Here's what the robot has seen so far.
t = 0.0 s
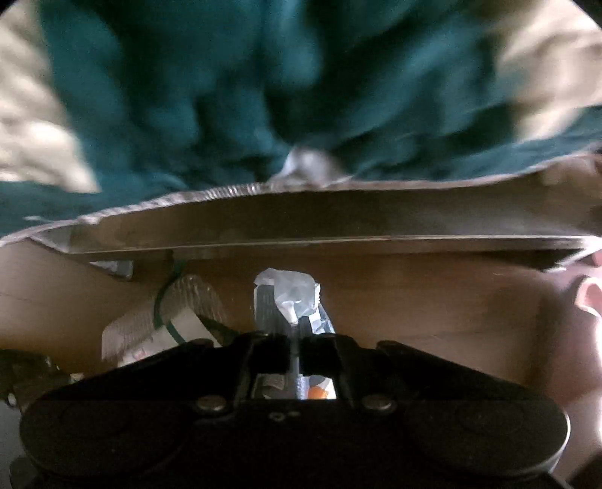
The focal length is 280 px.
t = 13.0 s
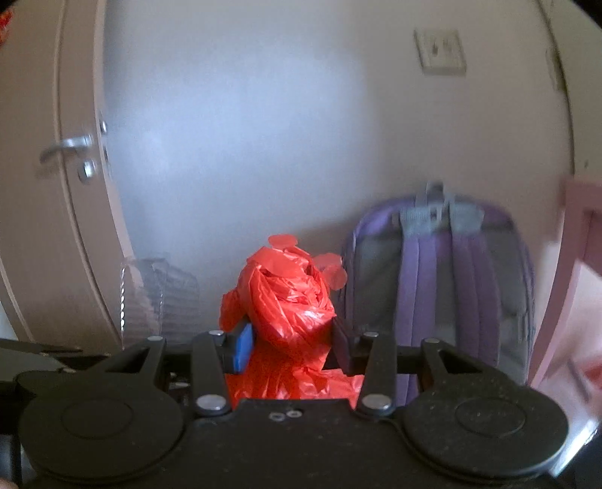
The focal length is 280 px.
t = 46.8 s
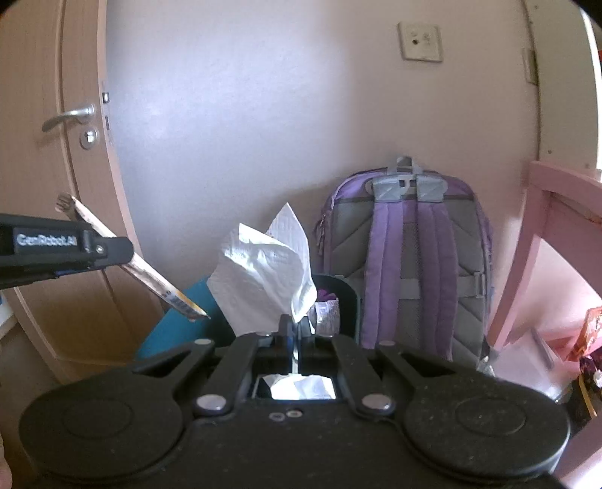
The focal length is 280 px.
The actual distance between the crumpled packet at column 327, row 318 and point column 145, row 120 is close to 59.9 cm.
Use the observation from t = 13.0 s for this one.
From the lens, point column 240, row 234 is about 55.0 cm away.
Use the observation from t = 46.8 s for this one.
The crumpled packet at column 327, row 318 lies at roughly 29.5 cm from the camera.
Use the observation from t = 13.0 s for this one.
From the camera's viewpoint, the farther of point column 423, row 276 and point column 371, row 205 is point column 371, row 205.
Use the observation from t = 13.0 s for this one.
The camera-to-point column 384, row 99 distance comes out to 39.1 cm.
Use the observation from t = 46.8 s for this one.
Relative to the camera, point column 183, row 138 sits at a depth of 54.8 cm.
